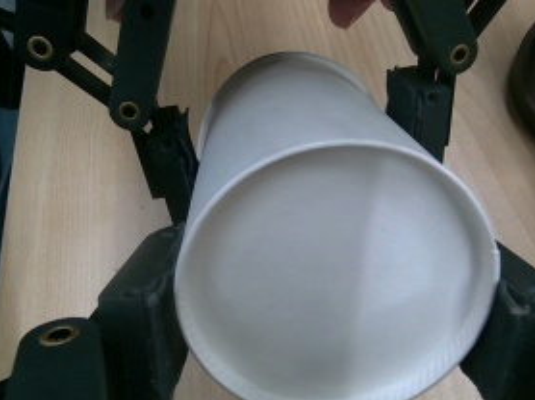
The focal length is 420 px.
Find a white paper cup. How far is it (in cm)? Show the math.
Position in the image: (339, 264)
Endpoints: (201, 362), (418, 146)
Size in the image = √((418 − 201)² + (362 − 146)²) = 306 px
Physical size ≈ 4.9 cm
Distance = focal length × physical size / size in the image = 420 × 4.9 / 306 = 6.7 cm
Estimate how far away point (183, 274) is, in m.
0.07
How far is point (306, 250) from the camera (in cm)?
6.6
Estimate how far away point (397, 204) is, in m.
0.06
